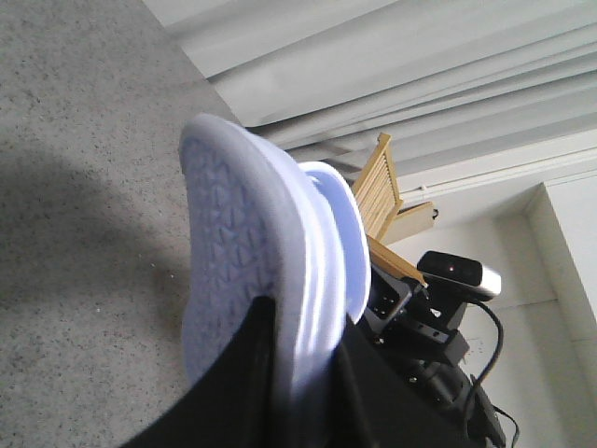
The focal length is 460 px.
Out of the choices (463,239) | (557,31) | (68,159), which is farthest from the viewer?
(463,239)

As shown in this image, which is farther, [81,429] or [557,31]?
[557,31]

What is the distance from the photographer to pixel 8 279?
30.0cm

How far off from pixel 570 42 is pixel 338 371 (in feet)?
2.991

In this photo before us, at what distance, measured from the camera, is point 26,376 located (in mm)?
298

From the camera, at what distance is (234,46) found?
2.295ft

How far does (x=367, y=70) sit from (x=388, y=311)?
1.796 ft

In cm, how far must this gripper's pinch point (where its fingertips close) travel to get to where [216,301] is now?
4.6

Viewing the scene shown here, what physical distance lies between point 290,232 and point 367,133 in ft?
3.130

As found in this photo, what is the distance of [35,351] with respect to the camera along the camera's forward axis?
309 mm

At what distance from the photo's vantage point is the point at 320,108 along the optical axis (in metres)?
0.897

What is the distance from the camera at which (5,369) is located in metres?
0.283

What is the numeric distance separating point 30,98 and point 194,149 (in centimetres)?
27.0

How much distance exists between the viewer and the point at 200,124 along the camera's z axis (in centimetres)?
15.0

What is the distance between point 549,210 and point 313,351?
64.16 inches

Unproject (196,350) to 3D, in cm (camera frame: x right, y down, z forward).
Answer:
(-3.8, 5.3, 16.9)

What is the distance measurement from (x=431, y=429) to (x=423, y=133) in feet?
3.436

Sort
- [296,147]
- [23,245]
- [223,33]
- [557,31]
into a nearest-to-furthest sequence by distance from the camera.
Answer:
[23,245], [223,33], [557,31], [296,147]

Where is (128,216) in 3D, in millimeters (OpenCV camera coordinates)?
(-166, 10, 448)

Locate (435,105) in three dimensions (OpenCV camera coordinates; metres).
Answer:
(0.280, -0.204, 0.950)

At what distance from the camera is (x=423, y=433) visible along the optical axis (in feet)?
0.212

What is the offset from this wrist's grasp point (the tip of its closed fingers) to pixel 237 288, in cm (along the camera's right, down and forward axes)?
(-1.8, -0.8, 2.4)

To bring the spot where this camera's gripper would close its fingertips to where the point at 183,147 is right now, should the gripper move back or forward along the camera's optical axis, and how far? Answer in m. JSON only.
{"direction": "forward", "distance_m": 0.049}

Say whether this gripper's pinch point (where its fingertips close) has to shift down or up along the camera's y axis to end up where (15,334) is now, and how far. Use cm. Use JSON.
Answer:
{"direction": "down", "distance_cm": 4.9}

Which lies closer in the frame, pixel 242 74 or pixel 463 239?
pixel 242 74

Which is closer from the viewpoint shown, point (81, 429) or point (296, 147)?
point (81, 429)

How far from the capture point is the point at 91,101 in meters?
0.433
